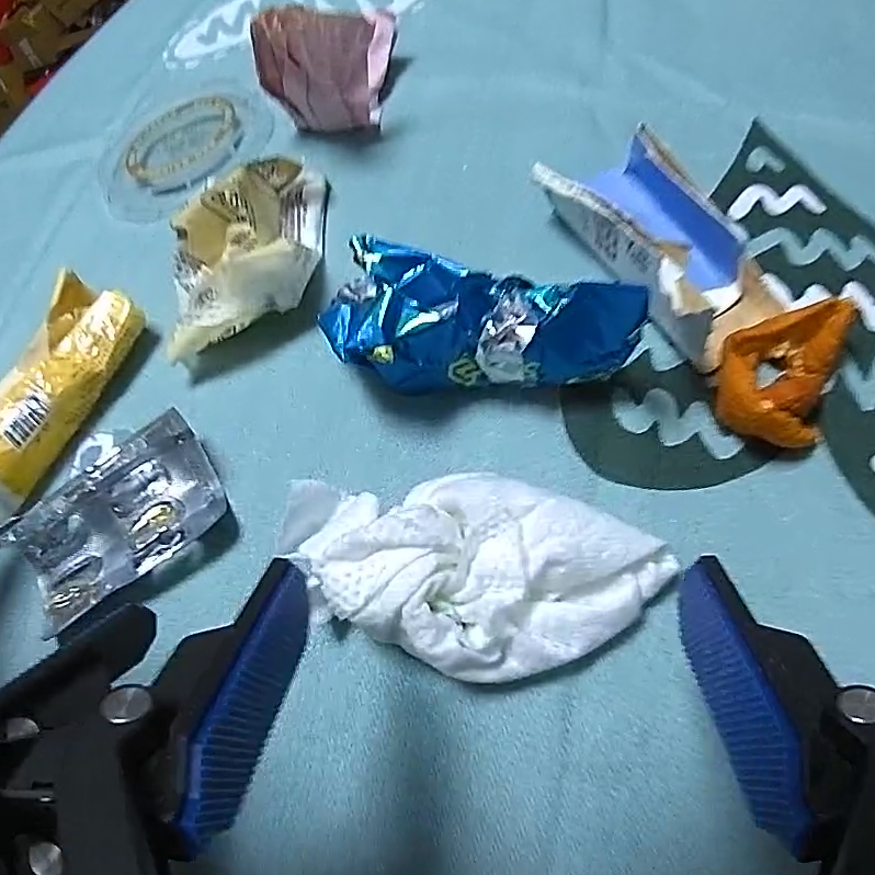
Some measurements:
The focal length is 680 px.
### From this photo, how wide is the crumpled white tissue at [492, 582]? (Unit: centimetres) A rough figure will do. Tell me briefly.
In reality, the crumpled white tissue at [492, 582] is 5cm wide.

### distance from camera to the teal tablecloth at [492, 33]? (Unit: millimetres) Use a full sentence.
Looking through the camera, the teal tablecloth at [492, 33] is about 292mm away.

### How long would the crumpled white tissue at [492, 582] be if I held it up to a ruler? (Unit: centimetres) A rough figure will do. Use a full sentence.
The estimate for the length of the crumpled white tissue at [492, 582] is 8cm.

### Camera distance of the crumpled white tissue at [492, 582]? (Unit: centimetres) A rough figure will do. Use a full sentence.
From the viewpoint of this photo, the crumpled white tissue at [492, 582] is 14cm away.

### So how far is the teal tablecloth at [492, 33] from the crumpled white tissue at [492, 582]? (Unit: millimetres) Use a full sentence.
Measured point to point, the teal tablecloth at [492, 33] and the crumpled white tissue at [492, 582] are 265mm apart.

